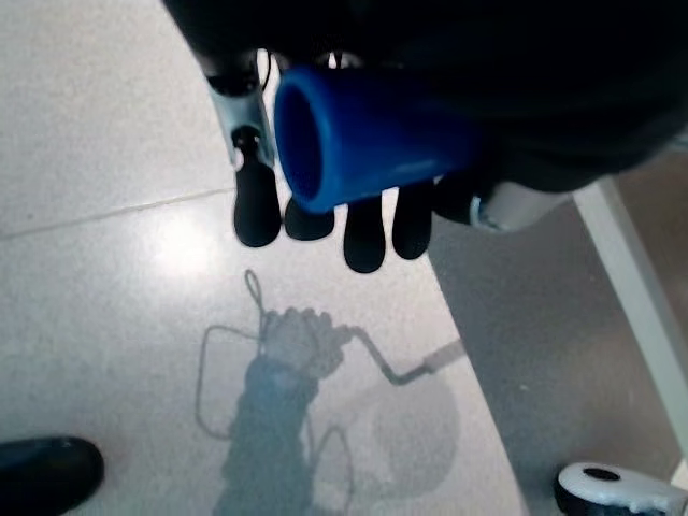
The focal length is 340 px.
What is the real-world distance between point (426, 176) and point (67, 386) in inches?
15.64

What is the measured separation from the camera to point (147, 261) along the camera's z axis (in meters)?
0.37

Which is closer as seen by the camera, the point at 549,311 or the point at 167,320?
the point at 167,320

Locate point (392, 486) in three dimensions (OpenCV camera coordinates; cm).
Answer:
(5.4, 25.7, 41.3)

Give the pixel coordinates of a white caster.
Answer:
(614, 490)

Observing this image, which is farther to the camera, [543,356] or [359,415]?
[543,356]

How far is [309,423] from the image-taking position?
1.291 feet

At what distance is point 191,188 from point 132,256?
10.1 centimetres

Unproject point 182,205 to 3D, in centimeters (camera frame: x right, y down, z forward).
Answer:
(-19.3, -8.3, 39.0)

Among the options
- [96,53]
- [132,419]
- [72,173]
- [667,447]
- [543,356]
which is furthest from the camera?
[667,447]

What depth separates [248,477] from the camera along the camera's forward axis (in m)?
0.36

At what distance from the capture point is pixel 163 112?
1.325 feet

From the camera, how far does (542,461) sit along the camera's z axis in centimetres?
48.4

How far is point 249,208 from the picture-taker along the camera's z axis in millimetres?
109

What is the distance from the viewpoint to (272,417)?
14.98 inches

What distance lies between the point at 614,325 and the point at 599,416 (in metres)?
0.16

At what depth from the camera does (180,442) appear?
1.133ft

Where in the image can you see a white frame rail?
[633,269]

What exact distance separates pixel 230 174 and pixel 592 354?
613 mm
